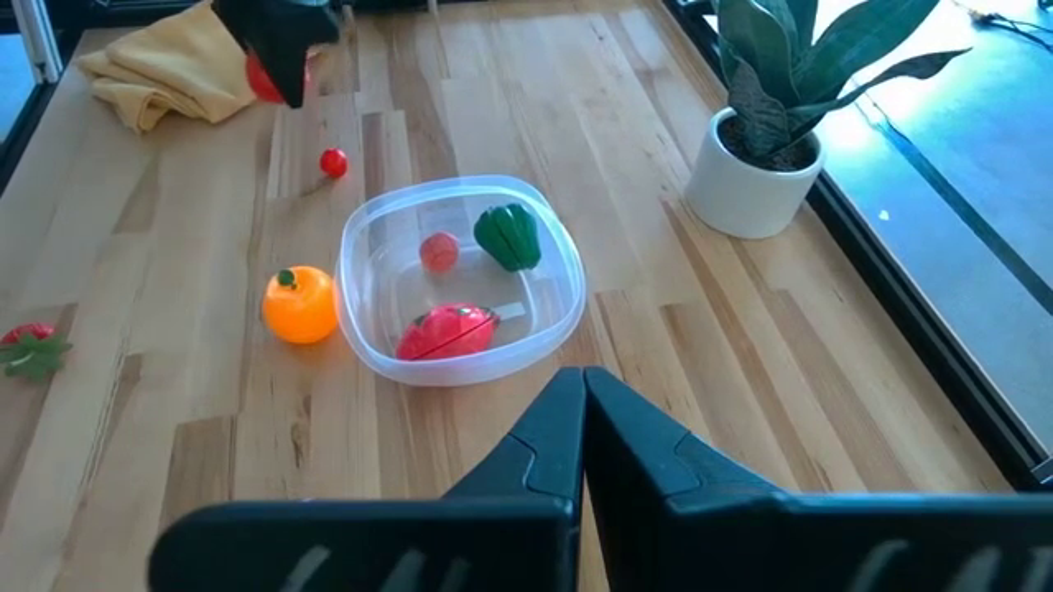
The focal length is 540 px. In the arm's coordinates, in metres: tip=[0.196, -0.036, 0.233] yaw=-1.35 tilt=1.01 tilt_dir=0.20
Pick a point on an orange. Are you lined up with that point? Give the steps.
Orange: pixel (298, 298)
Going straight down, the gripper lands at: (536, 589)
Error right in the image ≈ -0.168 m
Error up in the image ≈ 0.172 m
Image right, in the arm's axes = (cos(yaw), sin(yaw)) = (cos(-1.35), sin(-1.35)) = (0.219, -0.976)
Image up, in the arm's axes = (-sin(yaw), cos(yaw)) = (0.976, 0.219)
Move = error right · image right + error up · image up = -0.168 · (0.219, -0.976) + 0.172 · (0.976, 0.219) = (0.131, 0.202) m
Goal = tip + move = (0.196, -0.036) + (0.131, 0.202) = (0.327, 0.166) m
Distance to move = √(0.131² + 0.202²) = 0.241 m
Lined up (within 0.02 m)? 0.241 ≥ 0.02, so no
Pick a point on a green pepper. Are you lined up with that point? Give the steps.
Green pepper: pixel (505, 224)
Going straight down, the gripper lands at: (536, 589)
Error right in the image ≈ -0.026 m
Error up in the image ≈ 0.247 m
Image right, in the arm's axes = (cos(yaw), sin(yaw)) = (cos(-1.35), sin(-1.35)) = (0.219, -0.976)
Image up, in the arm's axes = (-sin(yaw), cos(yaw)) = (0.976, 0.219)
Move = error right · image right + error up · image up = -0.026 · (0.219, -0.976) + 0.247 · (0.976, 0.219) = (0.235, 0.079) m
Goal = tip + move = (0.196, -0.036) + (0.235, 0.079) = (0.431, 0.043) m
Distance to move = √(0.235² + 0.079²) = 0.248 m
Lined up (within 0.02 m)? 0.248 ≥ 0.02, so no
